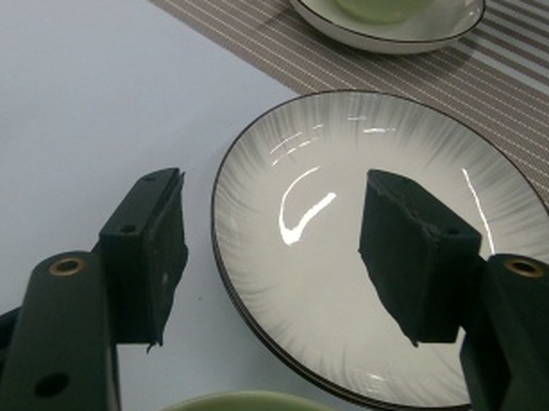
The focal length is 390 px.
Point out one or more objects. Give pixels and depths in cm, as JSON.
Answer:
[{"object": "white plate", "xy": [335, 286], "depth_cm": 21.1}]

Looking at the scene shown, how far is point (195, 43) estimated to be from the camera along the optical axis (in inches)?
12.56

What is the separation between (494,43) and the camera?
0.366 metres

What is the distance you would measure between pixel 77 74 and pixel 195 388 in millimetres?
242

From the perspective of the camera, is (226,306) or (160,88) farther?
(160,88)

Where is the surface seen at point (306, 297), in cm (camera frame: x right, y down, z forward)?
(1.7, 4.8, 20.4)

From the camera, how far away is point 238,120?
0.279m

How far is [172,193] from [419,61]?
12.16 inches

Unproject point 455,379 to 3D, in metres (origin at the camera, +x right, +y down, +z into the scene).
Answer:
(0.082, 0.079, 0.181)

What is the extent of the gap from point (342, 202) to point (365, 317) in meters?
0.070

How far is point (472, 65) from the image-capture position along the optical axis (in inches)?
13.56

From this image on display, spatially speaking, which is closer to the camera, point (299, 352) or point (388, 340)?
point (299, 352)

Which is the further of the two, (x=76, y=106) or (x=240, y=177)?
(x=76, y=106)

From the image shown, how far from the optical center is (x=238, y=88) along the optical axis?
297mm

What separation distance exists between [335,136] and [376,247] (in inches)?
6.47

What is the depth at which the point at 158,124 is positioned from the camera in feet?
0.879

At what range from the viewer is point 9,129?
25.0 centimetres

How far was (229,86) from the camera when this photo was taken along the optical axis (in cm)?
29.6
